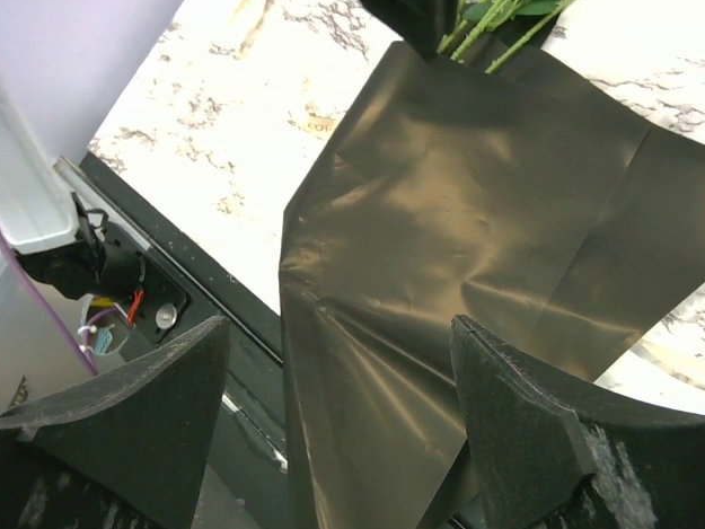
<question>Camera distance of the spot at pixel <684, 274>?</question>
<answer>325 mm.</answer>
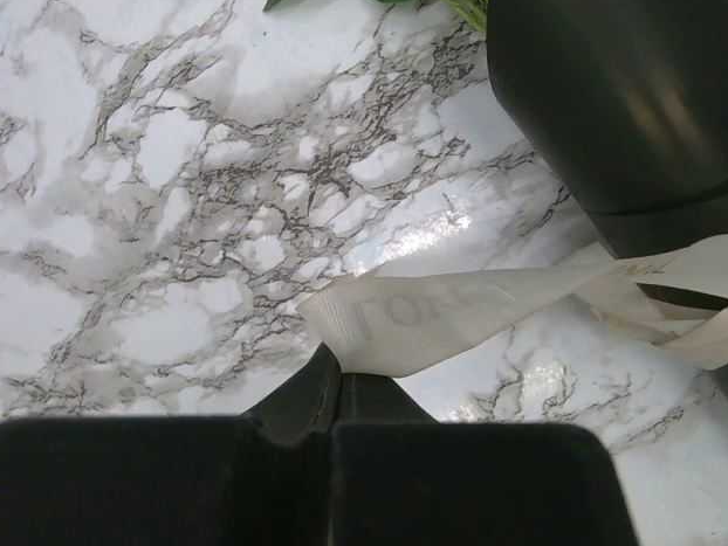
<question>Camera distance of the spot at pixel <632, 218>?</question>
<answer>186 mm.</answer>
